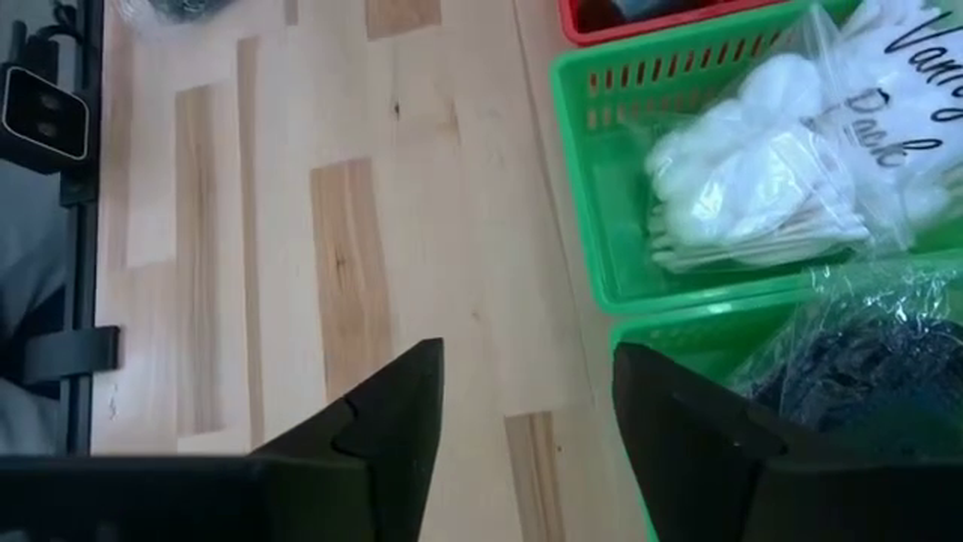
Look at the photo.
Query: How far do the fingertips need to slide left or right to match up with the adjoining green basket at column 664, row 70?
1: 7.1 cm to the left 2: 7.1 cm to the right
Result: 2
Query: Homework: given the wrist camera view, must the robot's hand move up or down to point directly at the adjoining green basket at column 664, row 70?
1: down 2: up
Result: 2
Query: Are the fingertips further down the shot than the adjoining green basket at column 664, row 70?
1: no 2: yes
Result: 2
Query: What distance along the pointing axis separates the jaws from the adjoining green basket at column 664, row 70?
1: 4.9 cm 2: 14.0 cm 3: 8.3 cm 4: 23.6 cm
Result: 2
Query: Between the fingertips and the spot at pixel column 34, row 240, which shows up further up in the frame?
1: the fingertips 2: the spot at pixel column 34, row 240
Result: 2
